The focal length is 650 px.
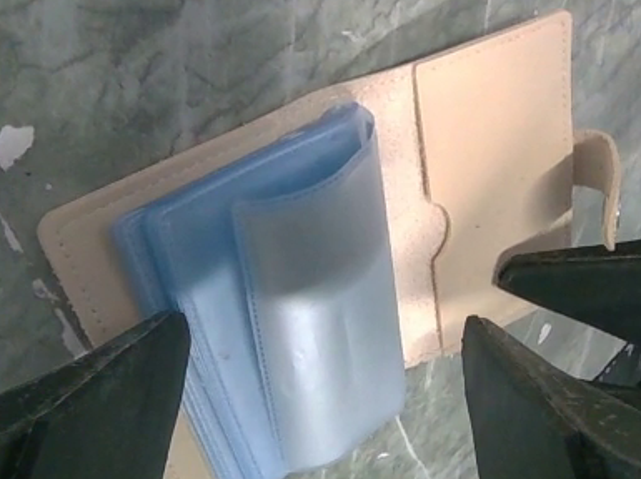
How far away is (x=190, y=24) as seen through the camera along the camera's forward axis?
0.461 feet

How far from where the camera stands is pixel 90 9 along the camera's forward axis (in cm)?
12.7

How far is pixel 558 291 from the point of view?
210 millimetres

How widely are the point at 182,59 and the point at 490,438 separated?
0.329 ft

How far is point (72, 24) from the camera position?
0.126m

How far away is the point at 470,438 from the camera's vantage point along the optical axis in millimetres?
286

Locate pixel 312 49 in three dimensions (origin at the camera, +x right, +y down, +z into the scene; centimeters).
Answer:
(-0.2, -4.7, 16.2)

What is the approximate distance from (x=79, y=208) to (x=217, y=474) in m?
0.090

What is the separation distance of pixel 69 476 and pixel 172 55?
3.43 inches

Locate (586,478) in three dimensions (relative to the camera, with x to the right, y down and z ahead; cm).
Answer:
(3.1, 2.8, 7.5)

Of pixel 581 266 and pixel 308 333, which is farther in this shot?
pixel 581 266

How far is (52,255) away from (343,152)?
6.9 centimetres

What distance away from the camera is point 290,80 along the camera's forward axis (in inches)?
6.36

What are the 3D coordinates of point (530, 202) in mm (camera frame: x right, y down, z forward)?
(69, -12, 212)

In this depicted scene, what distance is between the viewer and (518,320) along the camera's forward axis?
27.6 cm

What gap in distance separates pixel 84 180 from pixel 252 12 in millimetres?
53

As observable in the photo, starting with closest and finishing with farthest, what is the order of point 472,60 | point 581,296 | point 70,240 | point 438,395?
point 70,240 < point 472,60 < point 581,296 < point 438,395

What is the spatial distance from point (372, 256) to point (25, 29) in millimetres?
90

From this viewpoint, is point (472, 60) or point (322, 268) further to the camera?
point (472, 60)

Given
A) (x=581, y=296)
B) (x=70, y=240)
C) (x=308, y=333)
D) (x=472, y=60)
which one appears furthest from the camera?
(x=581, y=296)

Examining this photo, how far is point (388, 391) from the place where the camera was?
0.190 metres

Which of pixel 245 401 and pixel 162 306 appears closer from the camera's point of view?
pixel 162 306

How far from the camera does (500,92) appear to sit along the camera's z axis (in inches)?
7.43
